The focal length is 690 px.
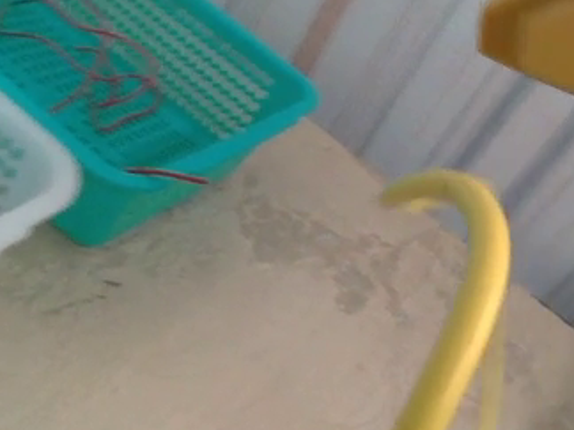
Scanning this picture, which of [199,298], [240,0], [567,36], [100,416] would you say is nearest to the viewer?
[567,36]

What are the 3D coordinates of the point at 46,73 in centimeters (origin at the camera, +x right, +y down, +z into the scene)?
(-21.5, -12.7, 63.6)

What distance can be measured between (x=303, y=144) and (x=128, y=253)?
28.3 centimetres

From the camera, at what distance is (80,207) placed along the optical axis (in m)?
0.477

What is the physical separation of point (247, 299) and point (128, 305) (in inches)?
3.85

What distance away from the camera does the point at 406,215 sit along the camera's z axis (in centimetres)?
74.2

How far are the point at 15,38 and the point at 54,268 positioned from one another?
0.898ft

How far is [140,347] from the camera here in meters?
0.471

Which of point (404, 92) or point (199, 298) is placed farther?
point (404, 92)

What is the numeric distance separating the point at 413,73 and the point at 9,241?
21.38 inches

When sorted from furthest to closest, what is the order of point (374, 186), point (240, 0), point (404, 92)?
1. point (240, 0)
2. point (404, 92)
3. point (374, 186)

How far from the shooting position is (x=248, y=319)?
0.533 meters

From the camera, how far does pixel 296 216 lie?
654 millimetres

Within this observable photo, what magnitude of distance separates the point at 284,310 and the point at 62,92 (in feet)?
0.913

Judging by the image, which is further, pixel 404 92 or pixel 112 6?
pixel 404 92

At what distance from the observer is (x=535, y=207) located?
771mm

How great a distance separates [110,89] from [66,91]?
0.139 ft

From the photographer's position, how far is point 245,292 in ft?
1.811

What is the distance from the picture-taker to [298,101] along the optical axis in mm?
584

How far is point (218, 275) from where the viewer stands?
21.81 inches

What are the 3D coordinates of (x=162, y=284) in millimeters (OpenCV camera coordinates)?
(-93, 52, 521)

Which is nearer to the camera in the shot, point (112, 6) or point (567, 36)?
point (567, 36)

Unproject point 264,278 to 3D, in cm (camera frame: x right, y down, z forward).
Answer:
(-1.8, 5.3, 57.5)
